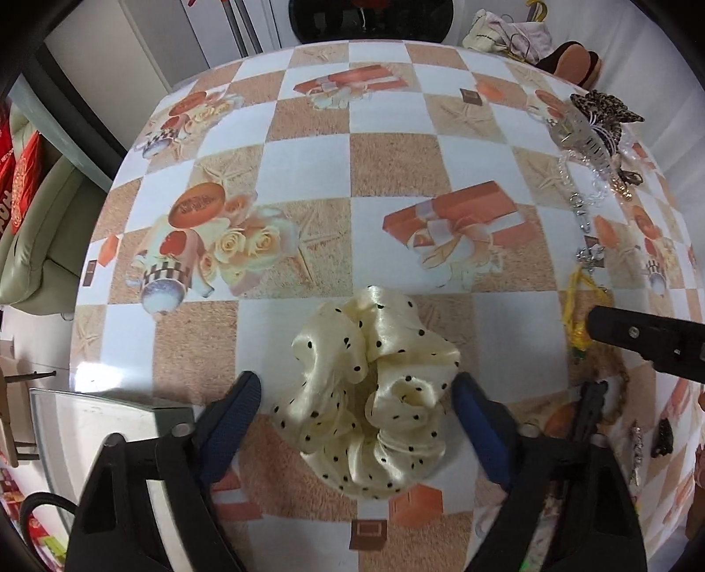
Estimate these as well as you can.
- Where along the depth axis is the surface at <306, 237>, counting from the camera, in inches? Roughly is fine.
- 6 in
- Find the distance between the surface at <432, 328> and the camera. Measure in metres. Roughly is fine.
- 0.14 m
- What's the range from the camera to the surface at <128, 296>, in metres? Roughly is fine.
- 0.15 m
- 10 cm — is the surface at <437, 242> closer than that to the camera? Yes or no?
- no
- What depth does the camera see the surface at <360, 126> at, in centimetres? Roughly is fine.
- 18 cm
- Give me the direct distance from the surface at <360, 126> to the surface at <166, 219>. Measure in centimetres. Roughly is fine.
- 17 cm
